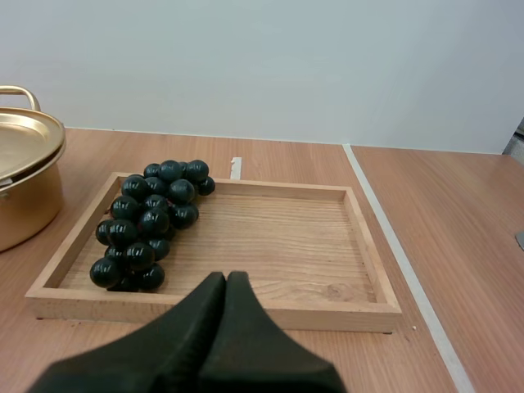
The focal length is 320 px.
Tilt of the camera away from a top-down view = 54 deg
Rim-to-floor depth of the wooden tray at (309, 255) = 0.015m
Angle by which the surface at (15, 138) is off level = 5 deg
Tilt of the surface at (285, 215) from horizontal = 1 deg
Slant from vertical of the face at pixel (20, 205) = 15 deg
